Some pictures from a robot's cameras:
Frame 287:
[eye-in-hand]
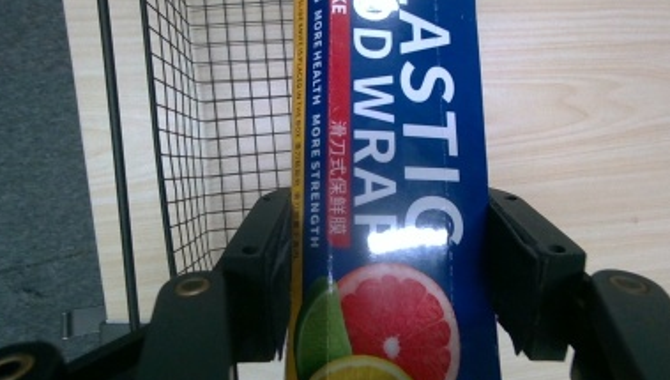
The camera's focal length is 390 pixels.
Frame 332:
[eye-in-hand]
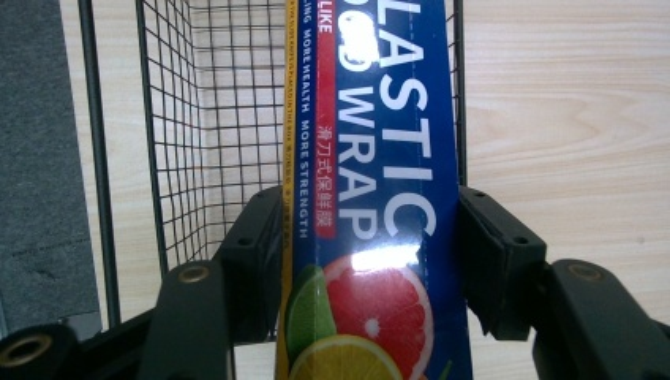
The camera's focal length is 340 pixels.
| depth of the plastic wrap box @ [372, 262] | 80 mm. |
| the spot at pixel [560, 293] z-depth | 62 mm. |
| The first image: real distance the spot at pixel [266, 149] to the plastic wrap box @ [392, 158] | 199 mm. |
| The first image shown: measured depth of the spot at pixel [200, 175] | 270 mm. |
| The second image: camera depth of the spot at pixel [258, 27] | 226 mm. |
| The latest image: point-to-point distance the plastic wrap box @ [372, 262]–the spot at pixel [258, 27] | 201 mm. |
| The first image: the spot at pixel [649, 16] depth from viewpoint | 289 mm. |
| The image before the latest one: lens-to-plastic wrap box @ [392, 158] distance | 86 mm. |
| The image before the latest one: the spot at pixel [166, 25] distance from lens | 259 mm. |
